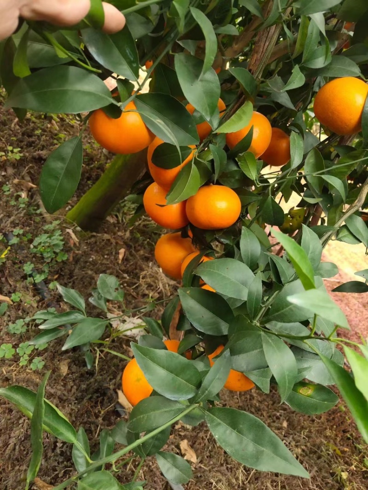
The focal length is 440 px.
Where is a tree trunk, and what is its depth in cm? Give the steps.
Pixel: (108, 191)
Edge pixels: (77, 224), (145, 149)
Span in pixels = sqrt((145 - 77)**2 + (224 - 149)**2) = 101 px
Actual span ~ 20.0 cm
Distance from the camera = focal length * actual span / span in pixels = 440 * 20.0 / 101 = 87.1 cm
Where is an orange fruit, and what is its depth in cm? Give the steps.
Pixel: (120, 131)
Edge pixels: (89, 123), (153, 138)
Span in pixels = sqrt((153 - 89)**2 + (138 - 123)**2) = 66 px
Actual span ~ 6.0 cm
Distance from the camera = focal length * actual span / span in pixels = 440 * 6.0 / 66 = 40.0 cm
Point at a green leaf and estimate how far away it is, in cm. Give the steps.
Pixel: (37, 430)
Edge pixels: (27, 487), (46, 372)
Span in pixels = sqrt((46 - 27)**2 + (487 - 372)**2) = 117 px
Actual span ~ 9.0 cm
Distance from the camera = focal length * actual span / span in pixels = 440 * 9.0 / 117 = 33.8 cm
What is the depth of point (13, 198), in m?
0.857
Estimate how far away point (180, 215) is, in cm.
52.7
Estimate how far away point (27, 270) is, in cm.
78.9
